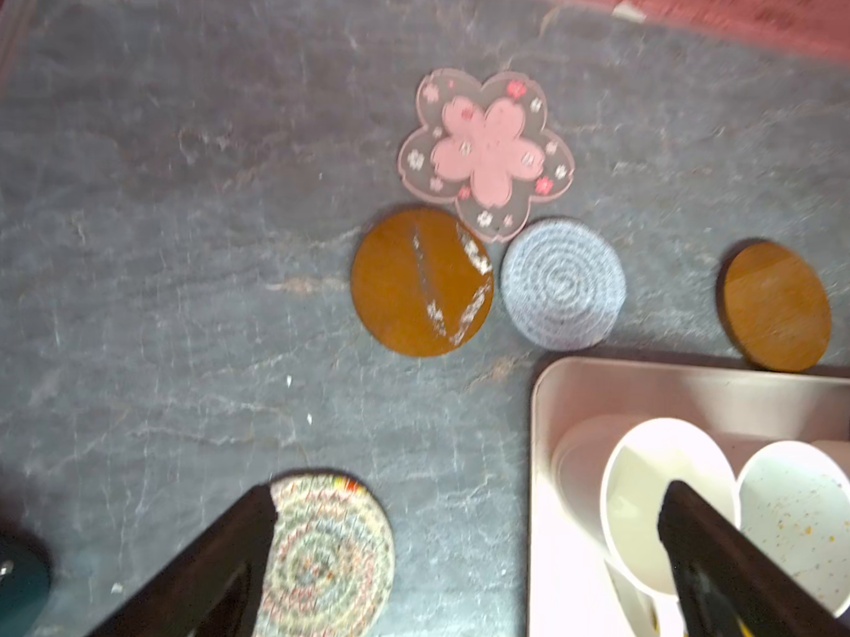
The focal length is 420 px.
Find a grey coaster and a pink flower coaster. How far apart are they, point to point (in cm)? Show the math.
Grey coaster: at (560, 270), depth ≈ 35.3 cm
Pink flower coaster: at (482, 157), depth ≈ 36.5 cm
Offset across the image ≈ 11.4 cm
Depth offset = 36.5 − 35.3 = 1.2 cm
Straight-line distance = √(offset across the image² + depth offset²) = √(11.4² + 1.2²) = 11.5 cm
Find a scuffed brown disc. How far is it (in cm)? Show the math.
Position in the image: (420, 267)
Edge pixels: (374, 228), (469, 338)
Size in pixels = √((469 − 374)² + (338 − 228)²) = 145 px
True size ≈ 10.8 cm
Depth = focal length × true size ÷ size in pixels = 420 × 10.8 ÷ 145 = 31.3 cm
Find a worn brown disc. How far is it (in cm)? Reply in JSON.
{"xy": [775, 311], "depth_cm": 37.1}
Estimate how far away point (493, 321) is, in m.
0.335
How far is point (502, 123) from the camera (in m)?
0.376
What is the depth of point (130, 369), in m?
0.282
